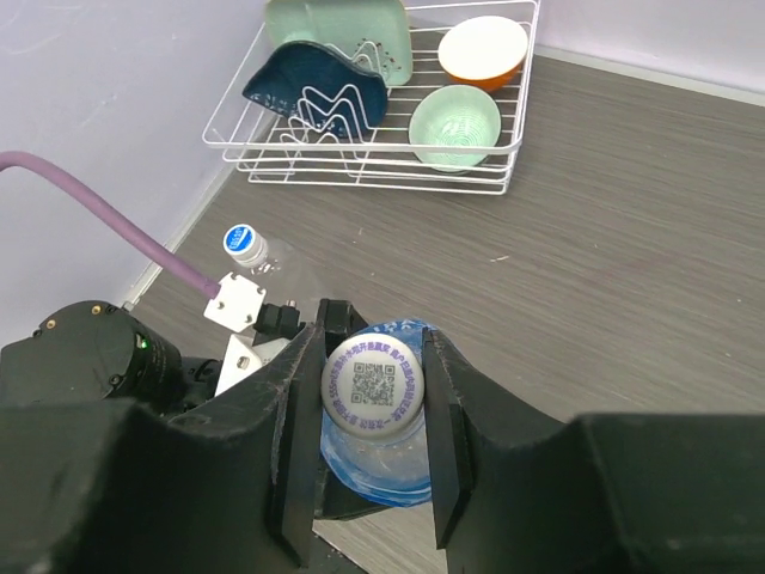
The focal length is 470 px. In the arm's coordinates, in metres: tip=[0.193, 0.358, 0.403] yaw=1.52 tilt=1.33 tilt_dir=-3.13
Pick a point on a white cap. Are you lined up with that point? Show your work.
White cap: pixel (373, 380)
Going straight down, the gripper lands at: (375, 342)
Gap right in the image ≈ 0.003 m
Gap up in the image ≈ -0.015 m
Image right, in the arm's axes = (cos(yaw), sin(yaw)) = (cos(1.52), sin(1.52)) = (0.051, 0.999)
Image up, in the arm's axes = (-sin(yaw), cos(yaw)) = (-0.999, 0.051)
Move = gap right * image right + gap up * image up = 0.003 * (0.051, 0.999) + (-0.015) * (-0.999, 0.051) = (0.015, 0.002) m
Target = tip + move = (0.193, 0.358) + (0.015, 0.002) = (0.208, 0.360) m
Length of the move = sqrt(0.015^2 + 0.002^2) = 0.015 m
Lined up (within 0.02 m)? 0.015 < 0.02, so yes
